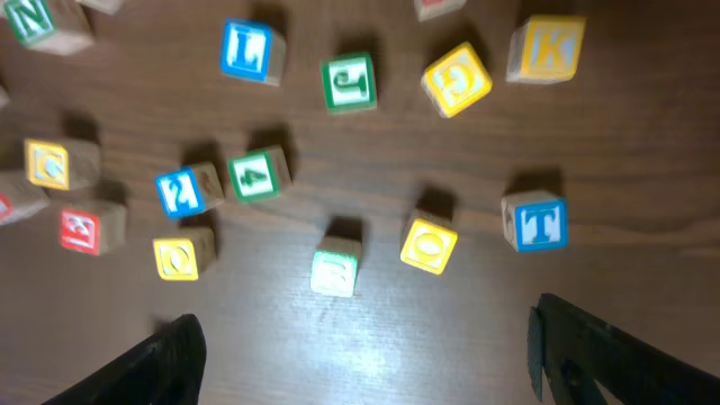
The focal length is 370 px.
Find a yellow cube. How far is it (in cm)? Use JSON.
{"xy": [456, 79], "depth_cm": 21.1}
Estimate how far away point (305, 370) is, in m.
0.30
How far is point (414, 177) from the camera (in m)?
0.26
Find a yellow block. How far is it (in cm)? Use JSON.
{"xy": [431, 240], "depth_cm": 23.4}
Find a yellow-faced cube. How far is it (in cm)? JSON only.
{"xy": [183, 249], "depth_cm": 25.6}
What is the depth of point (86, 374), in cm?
33.0
